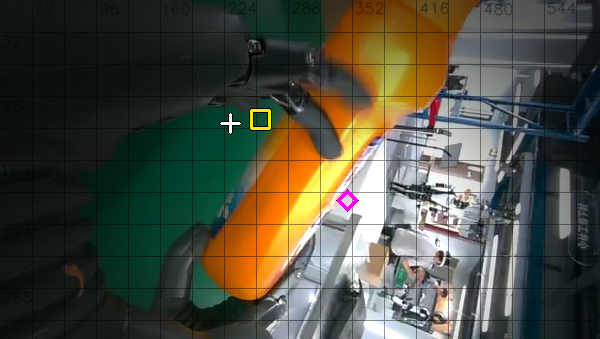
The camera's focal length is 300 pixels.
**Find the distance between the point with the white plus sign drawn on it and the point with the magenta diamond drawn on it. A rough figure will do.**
35 in

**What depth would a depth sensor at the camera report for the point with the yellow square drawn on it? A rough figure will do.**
21 in

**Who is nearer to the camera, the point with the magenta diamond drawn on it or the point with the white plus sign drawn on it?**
The point with the white plus sign drawn on it

